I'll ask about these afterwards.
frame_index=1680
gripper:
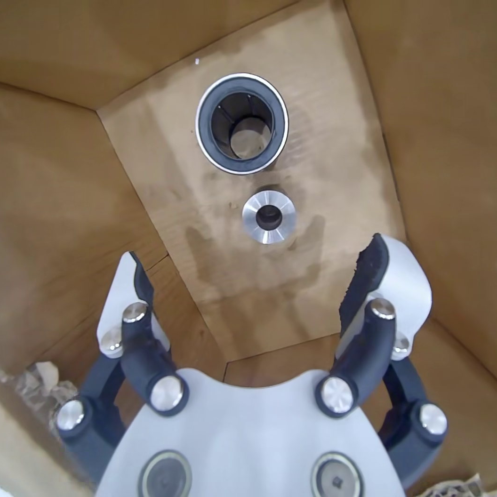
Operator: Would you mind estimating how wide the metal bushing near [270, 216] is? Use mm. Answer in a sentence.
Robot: A grasp on the metal bushing near [270, 216] requires a jaw opening of about 36 millimeters.
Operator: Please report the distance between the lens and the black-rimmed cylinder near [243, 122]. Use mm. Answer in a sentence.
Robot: In this image, the depth of the black-rimmed cylinder near [243, 122] is roughly 179 millimeters.
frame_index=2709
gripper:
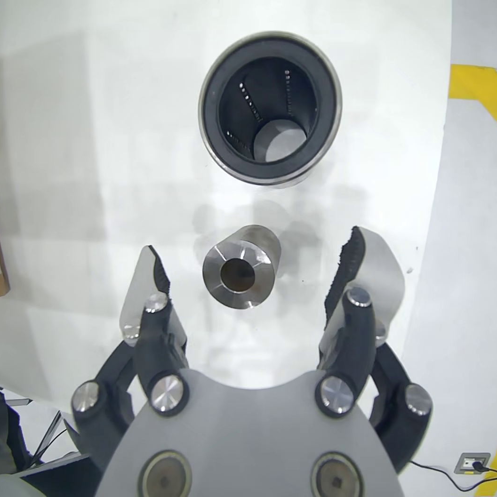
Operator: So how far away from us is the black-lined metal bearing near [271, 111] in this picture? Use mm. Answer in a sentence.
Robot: The distance from the camera to the black-lined metal bearing near [271, 111] is 122 millimeters.
